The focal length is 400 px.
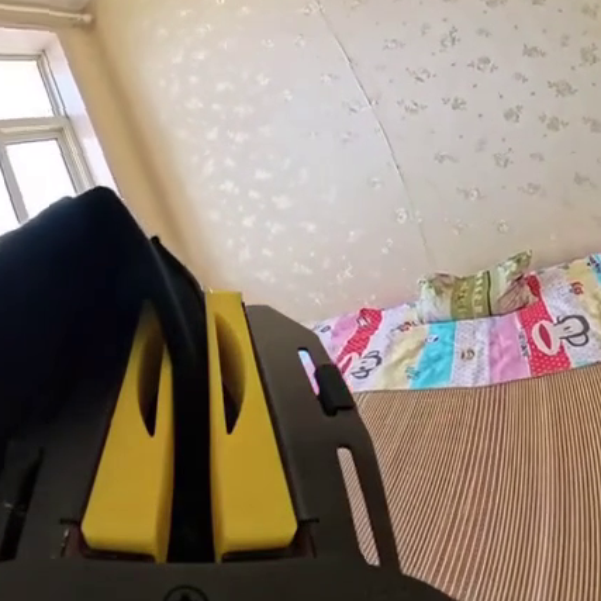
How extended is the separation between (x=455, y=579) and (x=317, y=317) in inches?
70.37

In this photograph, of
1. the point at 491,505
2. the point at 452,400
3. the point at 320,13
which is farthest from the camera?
the point at 320,13

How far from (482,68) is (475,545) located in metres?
1.752

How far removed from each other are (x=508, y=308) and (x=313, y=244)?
106.5 cm

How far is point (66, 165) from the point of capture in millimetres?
2294

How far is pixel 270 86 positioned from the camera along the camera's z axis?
193.4 cm

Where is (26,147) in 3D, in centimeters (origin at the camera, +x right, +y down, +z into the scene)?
(-175.1, -105.2, 205.8)

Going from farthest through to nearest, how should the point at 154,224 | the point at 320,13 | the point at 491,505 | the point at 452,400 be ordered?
the point at 154,224, the point at 320,13, the point at 452,400, the point at 491,505

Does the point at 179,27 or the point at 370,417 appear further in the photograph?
the point at 179,27

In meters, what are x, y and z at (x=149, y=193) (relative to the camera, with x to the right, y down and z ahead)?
(-1.006, -0.747, 2.514)

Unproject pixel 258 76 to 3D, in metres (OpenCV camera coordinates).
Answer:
(-0.169, -1.195, 1.936)

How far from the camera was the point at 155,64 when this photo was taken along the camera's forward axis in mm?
2140

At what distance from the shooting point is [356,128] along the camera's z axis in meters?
1.860

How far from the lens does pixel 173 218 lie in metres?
2.549

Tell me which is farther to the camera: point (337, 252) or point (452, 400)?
point (337, 252)

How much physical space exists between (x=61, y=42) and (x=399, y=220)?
8.243 feet

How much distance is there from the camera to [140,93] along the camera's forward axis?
2270 millimetres

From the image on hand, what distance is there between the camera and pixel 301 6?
1694 mm

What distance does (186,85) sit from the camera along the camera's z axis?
6.937ft

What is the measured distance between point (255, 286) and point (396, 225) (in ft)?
3.100

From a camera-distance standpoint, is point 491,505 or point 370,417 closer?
point 491,505

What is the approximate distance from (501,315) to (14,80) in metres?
3.221

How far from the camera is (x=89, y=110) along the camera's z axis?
7.262ft
